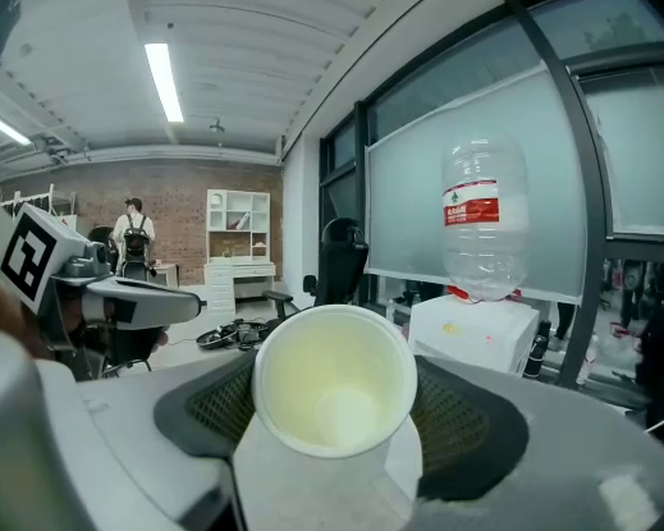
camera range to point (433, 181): 1.2 m
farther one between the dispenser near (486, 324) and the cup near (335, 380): The dispenser
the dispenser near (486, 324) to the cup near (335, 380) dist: 0.4 m
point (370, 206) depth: 1.7 m
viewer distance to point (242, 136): 2.5 m
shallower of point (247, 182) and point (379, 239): Point (379, 239)
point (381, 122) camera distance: 1.5 m
